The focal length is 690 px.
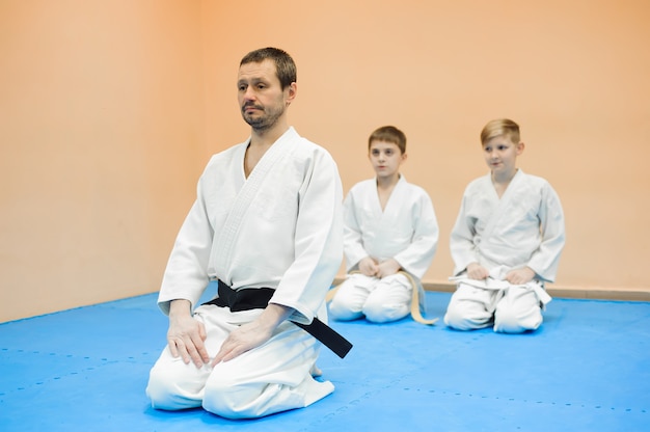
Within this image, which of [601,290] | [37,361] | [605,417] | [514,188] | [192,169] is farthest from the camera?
[192,169]

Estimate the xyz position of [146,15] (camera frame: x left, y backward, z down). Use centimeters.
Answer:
(166, -639, -187)

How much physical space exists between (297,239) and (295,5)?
4507mm

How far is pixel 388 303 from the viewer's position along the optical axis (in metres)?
4.66

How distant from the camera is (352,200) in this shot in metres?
5.27

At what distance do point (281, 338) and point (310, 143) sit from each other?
84 cm

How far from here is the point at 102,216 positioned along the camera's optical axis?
5.77 m

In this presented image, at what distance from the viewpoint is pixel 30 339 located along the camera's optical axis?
4188 mm

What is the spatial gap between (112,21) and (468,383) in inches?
178

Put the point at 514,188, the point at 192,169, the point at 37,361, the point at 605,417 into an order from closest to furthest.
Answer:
the point at 605,417, the point at 37,361, the point at 514,188, the point at 192,169

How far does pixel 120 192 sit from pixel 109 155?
343 millimetres

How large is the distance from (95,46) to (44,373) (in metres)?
3.30

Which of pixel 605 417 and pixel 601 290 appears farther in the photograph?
pixel 601 290

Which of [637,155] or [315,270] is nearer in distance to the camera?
[315,270]

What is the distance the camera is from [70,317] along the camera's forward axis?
5004mm

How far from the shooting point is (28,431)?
96.6 inches

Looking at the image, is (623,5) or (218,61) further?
(218,61)

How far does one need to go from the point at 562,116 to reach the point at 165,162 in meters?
3.63

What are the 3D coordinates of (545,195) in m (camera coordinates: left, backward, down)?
(-1.50, -4.66, -0.14)

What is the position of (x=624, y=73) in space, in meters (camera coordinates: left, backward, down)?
(-2.41, -5.52, -1.15)

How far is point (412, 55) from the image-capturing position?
625 centimetres

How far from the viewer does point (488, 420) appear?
2.50 metres

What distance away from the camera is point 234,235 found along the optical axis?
2.85m
